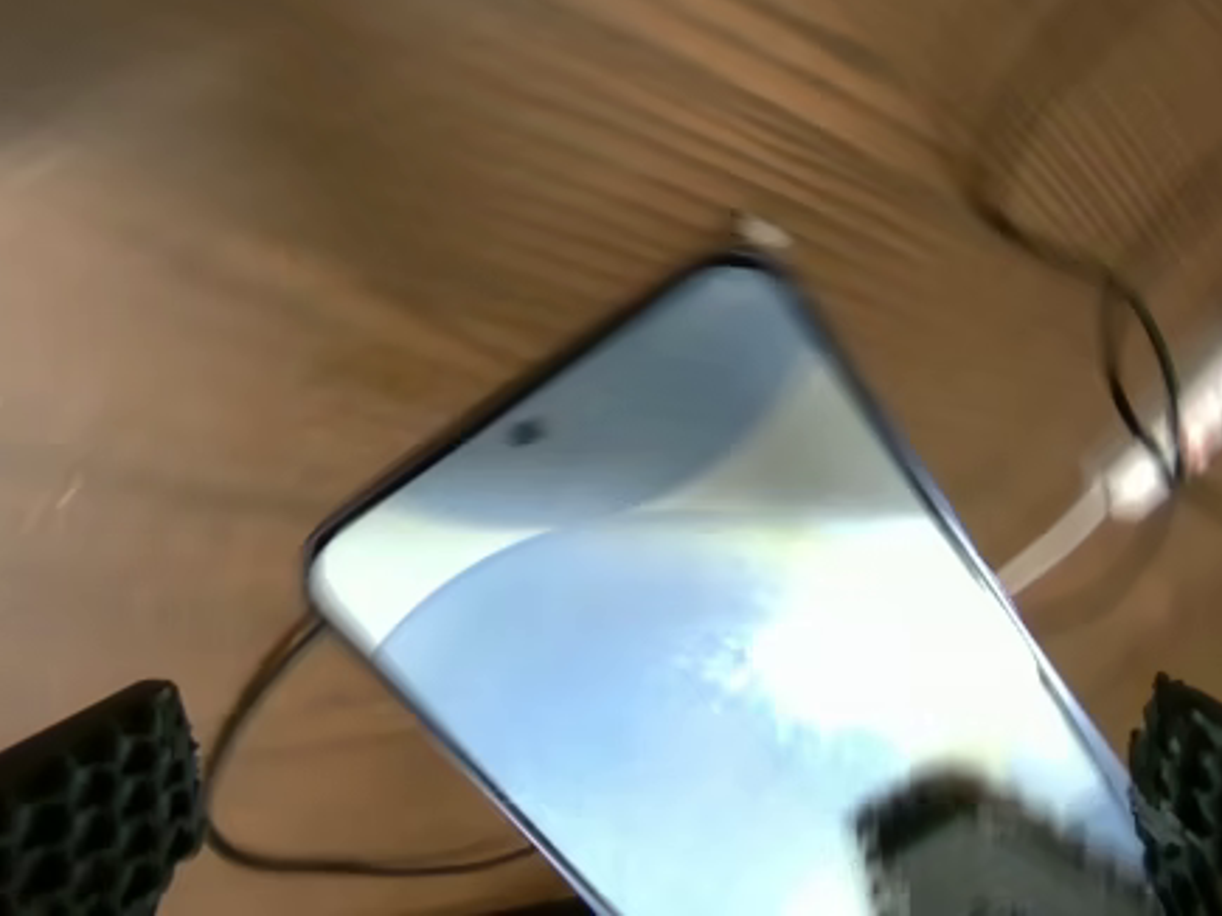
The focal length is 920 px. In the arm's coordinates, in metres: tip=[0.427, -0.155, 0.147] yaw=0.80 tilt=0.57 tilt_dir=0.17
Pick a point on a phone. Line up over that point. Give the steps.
Phone: pixel (655, 583)
Spot straight below the gripper: (527, 533)
Gap right in the image ≈ 0.013 m
Gap up in the image ≈ -0.007 m
Image right, in the arm's axes = (cos(yaw), sin(yaw)) = (cos(0.80), sin(0.80)) = (0.697, 0.717)
Image up, in the arm's axes = (-sin(yaw), cos(yaw)) = (-0.717, 0.697)
Move = gap right × image right + gap up × image up = 0.013 × (0.697, 0.717) + (-0.007) × (-0.717, 0.697) = (0.014, 0.004) m
Goal = tip + move = (0.427, -0.155) + (0.014, 0.004) = (0.441, -0.151) m
Distance to move = √(0.014² + 0.004²) = 0.015 m
Lined up already (within 0.02 m)? 0.015 < 0.02, so yes
